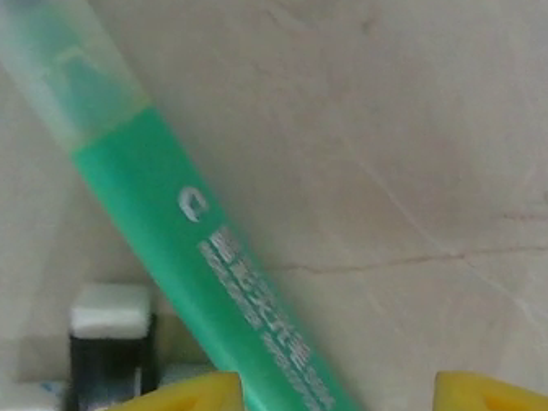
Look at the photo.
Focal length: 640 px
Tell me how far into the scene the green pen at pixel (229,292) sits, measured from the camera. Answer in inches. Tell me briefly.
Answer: 4.0 inches.
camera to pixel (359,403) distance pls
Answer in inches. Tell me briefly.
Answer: It's about 4.8 inches away.
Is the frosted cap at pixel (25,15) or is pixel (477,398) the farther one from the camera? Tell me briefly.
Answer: The frosted cap at pixel (25,15) is further away.
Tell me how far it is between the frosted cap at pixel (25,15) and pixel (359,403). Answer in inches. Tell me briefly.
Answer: The distance is about 3.5 inches.
